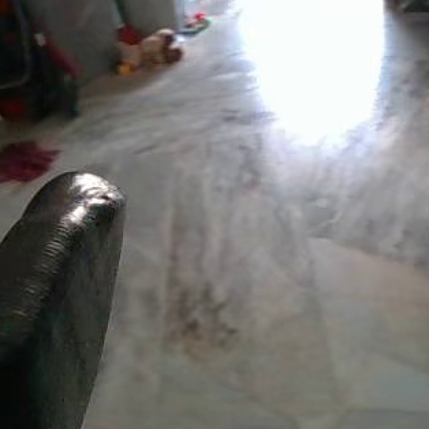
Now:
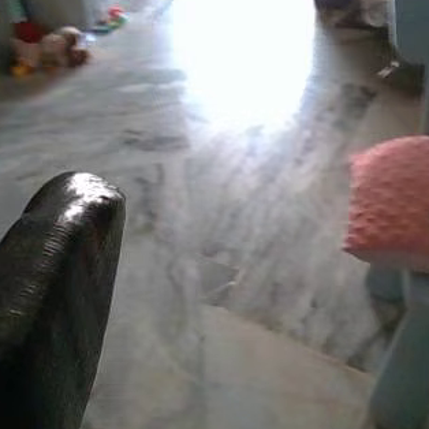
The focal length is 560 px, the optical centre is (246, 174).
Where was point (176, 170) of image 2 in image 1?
[273, 137]
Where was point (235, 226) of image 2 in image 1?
[330, 177]
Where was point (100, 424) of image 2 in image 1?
[234, 324]
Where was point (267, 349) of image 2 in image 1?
[368, 267]
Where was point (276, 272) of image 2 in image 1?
[370, 211]
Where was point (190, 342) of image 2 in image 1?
[301, 264]
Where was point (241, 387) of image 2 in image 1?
[348, 295]
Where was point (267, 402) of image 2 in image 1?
[372, 305]
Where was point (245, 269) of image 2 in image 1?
[342, 210]
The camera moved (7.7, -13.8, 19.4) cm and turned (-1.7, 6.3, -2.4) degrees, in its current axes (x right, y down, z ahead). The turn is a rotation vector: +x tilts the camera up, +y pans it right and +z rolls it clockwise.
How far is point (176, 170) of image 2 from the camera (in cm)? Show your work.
Match in image 1: (273, 137)
Lens distortion: small
Without the rotation = (273, 137) rotated by (1.7, -6.3, 2.4) degrees = (213, 120)
Disparity in y = 120 - 170 = -50 px
Pixels from centre = 120 - 174 = -54 px
Depth = (focal length × move down - pixels from centre × move ahead) / disparity = (560 × (-13.8) - (-54) × 19.4) / (-50) = (-7728 - (-1047.6)) / (-50) = -6680.4 / (-50) = 133.6 cm
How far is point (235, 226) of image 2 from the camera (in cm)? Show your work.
Match in image 1: (330, 177)
Lens distortion: small
Without the rotation = (330, 177) rotated by (1.7, -6.3, 2.4) degrees = (268, 163)
Disparity in y = 163 - 226 = -63 px
Pixels from centre = 163 - 174 = -11 px
Depth = (focal length × move down - pixels from centre × move ahead) / disparity = (560 × (-13.8) - (-11) × 19.4) / (-63) = (-7728 - (-213.4)) / (-63) = -7514.6 / (-63) = 119.3 cm
